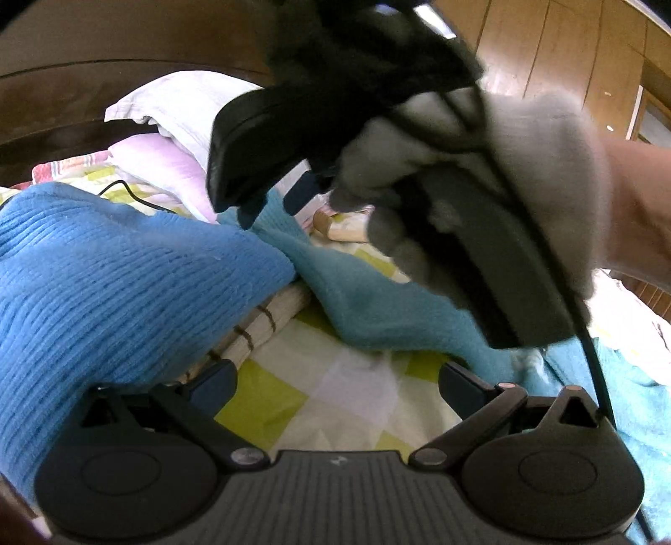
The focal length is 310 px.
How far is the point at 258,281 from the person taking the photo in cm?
19.5

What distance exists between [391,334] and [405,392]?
0.046 m

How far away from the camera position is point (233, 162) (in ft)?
0.417

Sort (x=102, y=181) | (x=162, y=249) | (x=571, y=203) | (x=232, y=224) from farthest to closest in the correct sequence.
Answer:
(x=102, y=181)
(x=232, y=224)
(x=162, y=249)
(x=571, y=203)

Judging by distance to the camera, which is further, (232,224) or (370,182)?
(232,224)

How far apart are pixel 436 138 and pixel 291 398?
17.5 centimetres

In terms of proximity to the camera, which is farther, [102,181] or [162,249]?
[102,181]

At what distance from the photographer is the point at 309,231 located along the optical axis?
364 millimetres

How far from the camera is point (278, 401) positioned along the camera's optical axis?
7.64 inches

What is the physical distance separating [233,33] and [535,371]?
0.823 metres

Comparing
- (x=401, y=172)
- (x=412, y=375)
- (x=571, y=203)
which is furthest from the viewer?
(x=412, y=375)

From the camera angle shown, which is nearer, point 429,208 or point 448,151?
point 448,151

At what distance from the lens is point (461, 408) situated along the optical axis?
11.4 centimetres

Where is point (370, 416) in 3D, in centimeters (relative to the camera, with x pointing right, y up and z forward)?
(2.2, -8.3, 19.8)

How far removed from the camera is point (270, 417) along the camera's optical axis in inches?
7.23

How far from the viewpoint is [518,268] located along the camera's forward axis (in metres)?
0.092

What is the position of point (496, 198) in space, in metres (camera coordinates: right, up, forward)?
(0.049, 0.029, 0.086)

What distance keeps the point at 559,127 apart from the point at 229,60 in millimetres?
746

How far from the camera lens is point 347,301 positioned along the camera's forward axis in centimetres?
25.1

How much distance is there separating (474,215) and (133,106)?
0.494m

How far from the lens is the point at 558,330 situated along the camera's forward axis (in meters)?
0.090

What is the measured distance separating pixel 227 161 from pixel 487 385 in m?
0.142

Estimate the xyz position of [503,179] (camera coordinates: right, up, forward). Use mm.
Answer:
(50, 34, 81)
